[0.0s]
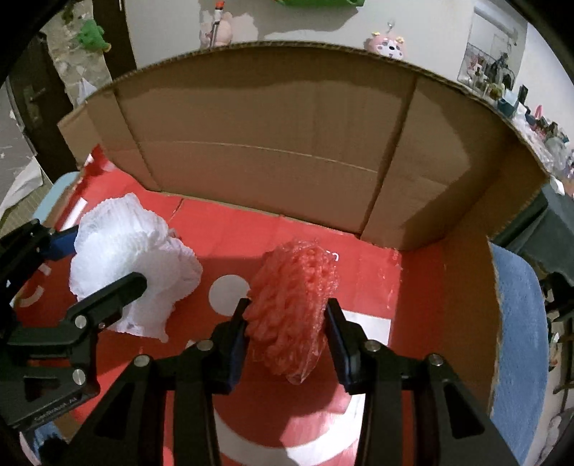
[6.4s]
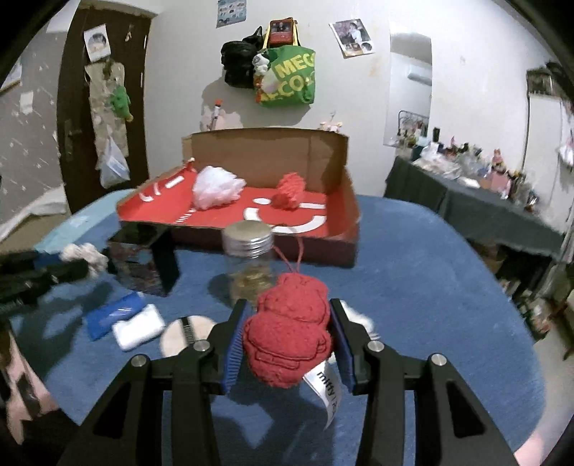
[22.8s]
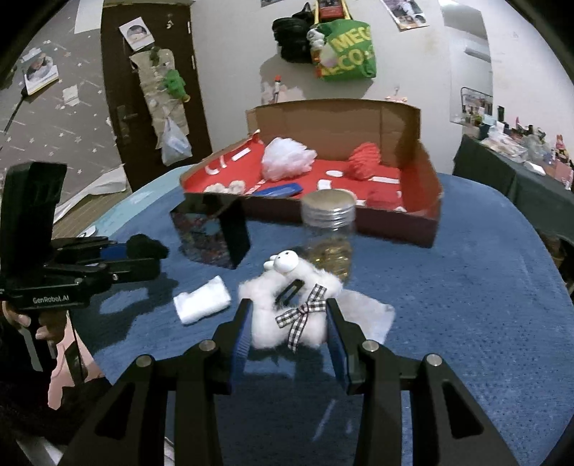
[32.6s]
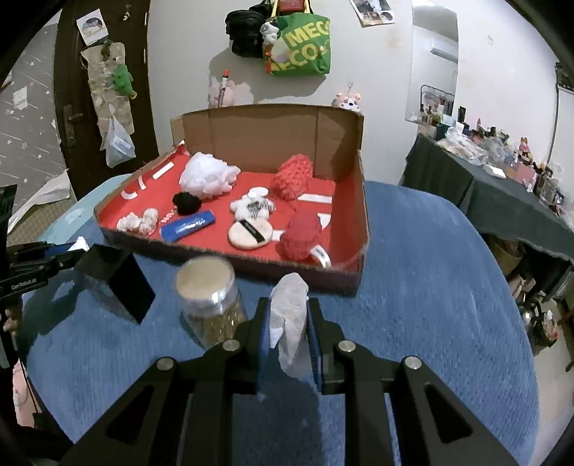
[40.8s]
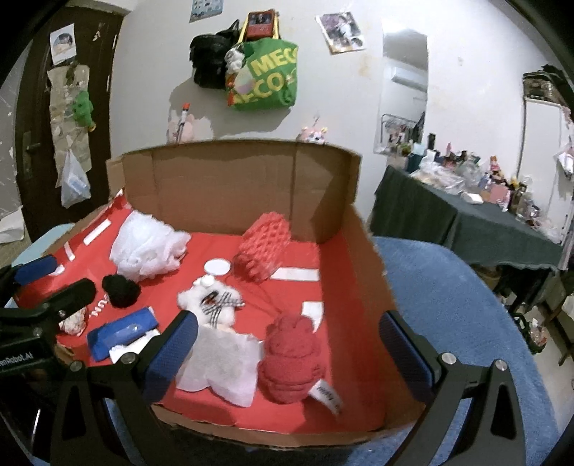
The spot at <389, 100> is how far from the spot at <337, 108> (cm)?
308.4
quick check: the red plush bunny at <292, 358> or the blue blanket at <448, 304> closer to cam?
red plush bunny
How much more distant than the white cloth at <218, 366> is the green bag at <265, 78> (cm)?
63.4
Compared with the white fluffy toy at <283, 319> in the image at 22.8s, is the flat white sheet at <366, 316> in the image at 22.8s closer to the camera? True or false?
false
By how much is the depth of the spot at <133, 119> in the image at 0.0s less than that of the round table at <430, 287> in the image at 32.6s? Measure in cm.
8.2
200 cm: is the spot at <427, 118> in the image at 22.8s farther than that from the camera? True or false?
false
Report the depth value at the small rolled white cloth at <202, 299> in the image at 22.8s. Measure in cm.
17.2
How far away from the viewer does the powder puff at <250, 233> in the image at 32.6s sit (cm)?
25.2
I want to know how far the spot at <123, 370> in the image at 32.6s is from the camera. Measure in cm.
13.2
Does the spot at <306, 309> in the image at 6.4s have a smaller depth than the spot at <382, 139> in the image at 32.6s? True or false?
true
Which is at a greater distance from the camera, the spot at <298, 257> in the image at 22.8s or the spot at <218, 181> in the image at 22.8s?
spot at <218, 181> in the image at 22.8s
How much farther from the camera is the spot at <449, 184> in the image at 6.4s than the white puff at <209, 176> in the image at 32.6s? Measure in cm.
38.2
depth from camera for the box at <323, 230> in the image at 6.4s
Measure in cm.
32.9
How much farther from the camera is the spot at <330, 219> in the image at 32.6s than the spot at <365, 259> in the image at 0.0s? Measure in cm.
13.0
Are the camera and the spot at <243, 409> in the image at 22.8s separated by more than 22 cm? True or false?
false
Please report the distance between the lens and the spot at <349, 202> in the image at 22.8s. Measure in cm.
15.0
